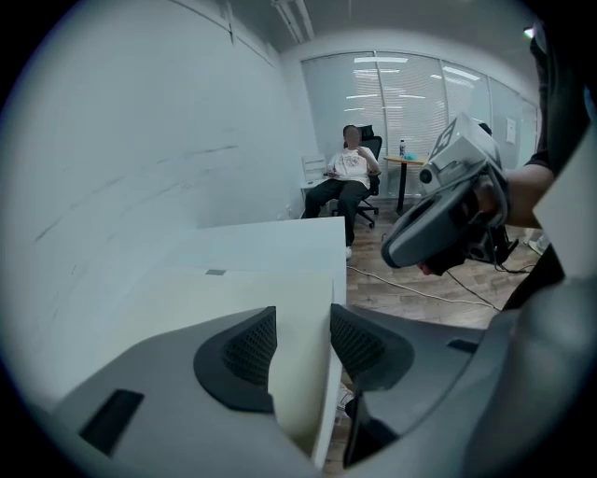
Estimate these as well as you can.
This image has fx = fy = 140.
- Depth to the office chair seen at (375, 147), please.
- 1.34 meters
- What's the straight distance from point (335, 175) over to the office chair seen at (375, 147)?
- 0.61 meters
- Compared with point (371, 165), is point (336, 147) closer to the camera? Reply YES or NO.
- NO
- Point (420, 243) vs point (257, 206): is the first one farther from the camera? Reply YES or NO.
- NO
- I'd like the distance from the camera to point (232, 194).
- 0.76 meters
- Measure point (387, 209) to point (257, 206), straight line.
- 1.84 meters
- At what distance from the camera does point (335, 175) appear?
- 1.46 meters
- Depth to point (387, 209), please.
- 1.88 meters
